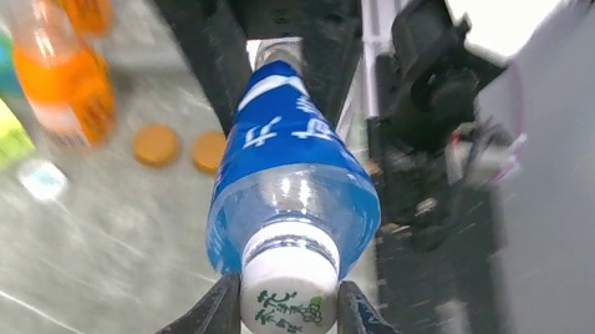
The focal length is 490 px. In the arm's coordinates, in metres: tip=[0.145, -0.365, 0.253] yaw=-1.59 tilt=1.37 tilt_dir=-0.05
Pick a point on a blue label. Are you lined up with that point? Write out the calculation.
Blue label: at (280, 128)
Where the gripper would land if lowered vertically: (294, 290)
Gap right in the picture ≈ -0.007 m
Gap up in the picture ≈ 0.051 m
Picture right, in the arm's axes = (cos(yaw), sin(yaw)) = (cos(-1.59), sin(-1.59)) = (-0.019, -1.000)
Picture up, in the arm's axes = (-sin(yaw), cos(yaw)) = (1.000, -0.019)
Move = gap right * picture right + gap up * picture up = -0.007 * (-0.019, -1.000) + 0.051 * (1.000, -0.019) = (0.051, 0.006) m
New position = tip + move = (0.145, -0.365) + (0.051, 0.006) = (0.196, -0.359) m
Distance to move = sqrt(0.051^2 + 0.006^2) = 0.051 m
Lined up (within 0.02 m)? 0.051 >= 0.02, so no
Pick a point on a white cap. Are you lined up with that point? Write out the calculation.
White cap: at (291, 279)
Where the gripper would land if lowered vertically: (294, 290)
Gap right in the picture ≈ -0.002 m
Gap up in the picture ≈ -0.004 m
Picture right, in the arm's axes = (cos(yaw), sin(yaw)) = (cos(-1.59), sin(-1.59)) = (-0.019, -1.000)
Picture up, in the arm's axes = (-sin(yaw), cos(yaw)) = (1.000, -0.019)
Move = gap right * picture right + gap up * picture up = -0.002 * (-0.019, -1.000) + (-0.004) * (1.000, -0.019) = (-0.004, 0.002) m
New position = tip + move = (0.145, -0.365) + (-0.004, 0.002) = (0.141, -0.363) m
Distance to move = sqrt((-0.004)^2 + 0.002^2) = 0.004 m
Lined up (within 0.02 m)? 0.004 < 0.02, so yes
